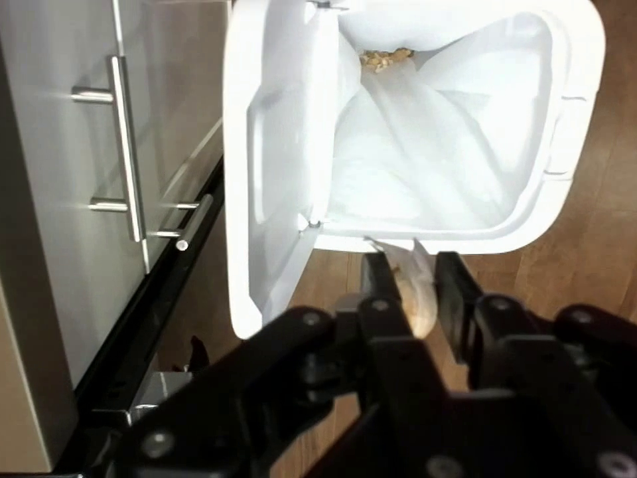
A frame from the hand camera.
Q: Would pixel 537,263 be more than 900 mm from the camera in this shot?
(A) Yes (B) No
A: A
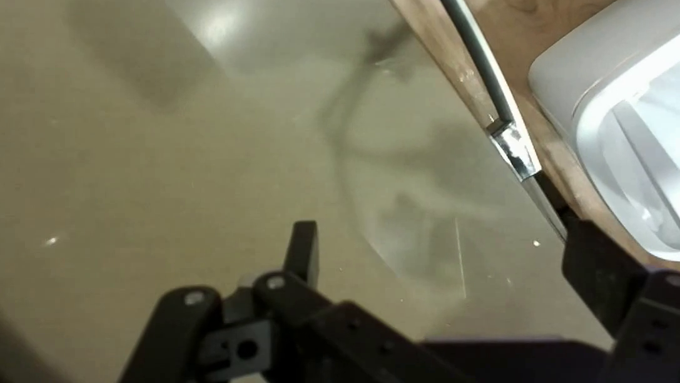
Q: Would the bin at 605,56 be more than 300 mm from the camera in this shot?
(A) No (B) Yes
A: B
